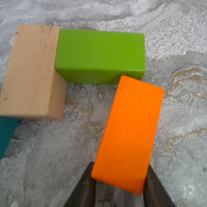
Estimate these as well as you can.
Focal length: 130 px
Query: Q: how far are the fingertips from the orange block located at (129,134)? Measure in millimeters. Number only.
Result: 35
